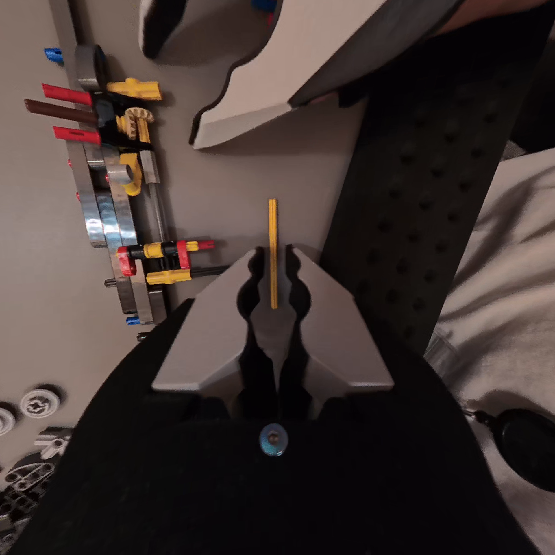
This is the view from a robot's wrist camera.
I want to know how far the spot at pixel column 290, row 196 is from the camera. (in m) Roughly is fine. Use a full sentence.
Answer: Measured from the camera, the spot at pixel column 290, row 196 is 0.15 meters away.
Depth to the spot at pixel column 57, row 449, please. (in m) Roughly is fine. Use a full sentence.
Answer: The camera sees the spot at pixel column 57, row 449 at a depth of 0.14 meters.
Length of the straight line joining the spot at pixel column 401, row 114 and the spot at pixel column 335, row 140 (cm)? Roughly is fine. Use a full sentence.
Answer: A string stretched from the spot at pixel column 401, row 114 to the spot at pixel column 335, row 140 would measure 4 centimeters.
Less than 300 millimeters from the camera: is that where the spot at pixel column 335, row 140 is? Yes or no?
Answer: Yes
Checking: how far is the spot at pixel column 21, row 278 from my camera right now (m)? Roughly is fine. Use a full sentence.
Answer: The distance from the camera to the spot at pixel column 21, row 278 is 0.13 meters.
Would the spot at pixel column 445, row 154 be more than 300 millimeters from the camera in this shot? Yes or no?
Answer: No
